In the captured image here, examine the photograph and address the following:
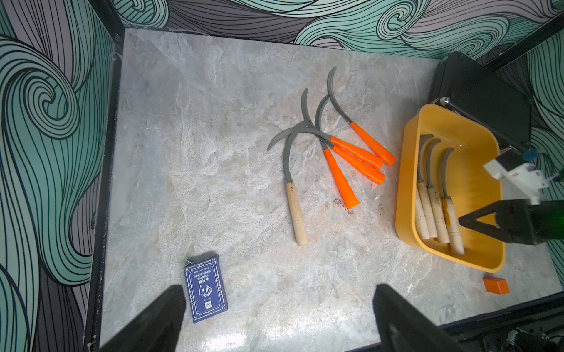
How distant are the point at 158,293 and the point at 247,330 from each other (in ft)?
0.578

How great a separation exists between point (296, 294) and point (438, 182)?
472 mm

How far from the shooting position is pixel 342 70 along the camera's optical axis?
56.9cm

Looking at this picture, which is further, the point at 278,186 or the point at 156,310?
the point at 278,186

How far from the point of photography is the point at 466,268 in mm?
499

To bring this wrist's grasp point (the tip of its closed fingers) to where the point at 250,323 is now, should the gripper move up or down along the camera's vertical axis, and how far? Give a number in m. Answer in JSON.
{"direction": "down", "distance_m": 0.207}

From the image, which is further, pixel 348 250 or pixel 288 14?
pixel 288 14

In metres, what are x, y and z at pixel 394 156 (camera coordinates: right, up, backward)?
(0.313, 0.059, -0.535)

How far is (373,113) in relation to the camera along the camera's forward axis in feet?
1.822

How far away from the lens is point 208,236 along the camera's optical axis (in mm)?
397

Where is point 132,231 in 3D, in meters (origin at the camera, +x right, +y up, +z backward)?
(-0.275, -0.091, -0.373)

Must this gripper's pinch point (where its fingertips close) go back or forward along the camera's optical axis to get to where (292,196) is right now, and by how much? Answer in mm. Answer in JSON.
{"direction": "forward", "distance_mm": 333}

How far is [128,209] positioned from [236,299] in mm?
263

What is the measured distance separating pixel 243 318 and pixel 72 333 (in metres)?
0.288

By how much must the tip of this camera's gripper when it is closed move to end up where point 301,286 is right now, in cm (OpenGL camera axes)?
(4.8, -15.7, -31.6)

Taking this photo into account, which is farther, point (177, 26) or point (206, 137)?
point (177, 26)

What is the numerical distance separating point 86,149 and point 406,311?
541 mm

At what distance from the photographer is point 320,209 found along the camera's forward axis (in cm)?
45.7

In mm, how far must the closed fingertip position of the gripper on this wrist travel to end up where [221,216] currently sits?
338

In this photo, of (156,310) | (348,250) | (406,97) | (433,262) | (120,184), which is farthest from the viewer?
(406,97)

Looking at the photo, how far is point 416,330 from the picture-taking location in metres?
0.068

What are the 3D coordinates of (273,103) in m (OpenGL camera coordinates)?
(-0.014, 0.180, -0.497)

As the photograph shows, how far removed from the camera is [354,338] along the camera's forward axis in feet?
1.340

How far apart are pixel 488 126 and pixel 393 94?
26.4 centimetres

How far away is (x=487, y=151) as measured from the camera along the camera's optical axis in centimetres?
52.9

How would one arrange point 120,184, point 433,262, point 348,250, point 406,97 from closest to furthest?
point 120,184 < point 348,250 < point 433,262 < point 406,97

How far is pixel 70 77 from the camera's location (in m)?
0.360
